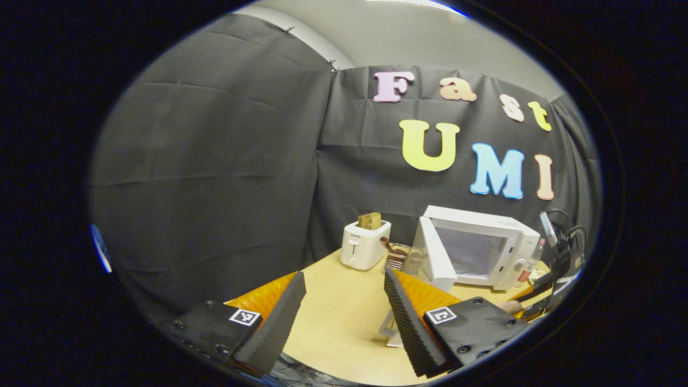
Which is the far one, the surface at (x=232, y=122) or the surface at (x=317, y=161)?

the surface at (x=317, y=161)

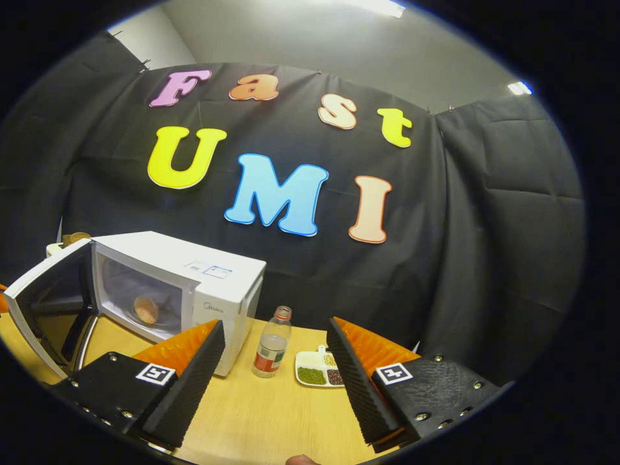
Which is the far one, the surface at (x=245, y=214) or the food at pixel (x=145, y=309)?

the surface at (x=245, y=214)

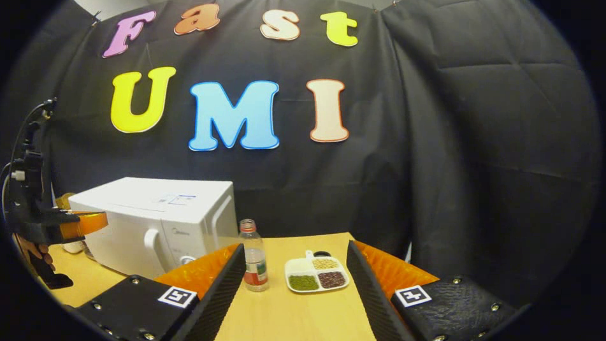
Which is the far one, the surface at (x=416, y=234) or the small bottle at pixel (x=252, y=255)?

the surface at (x=416, y=234)

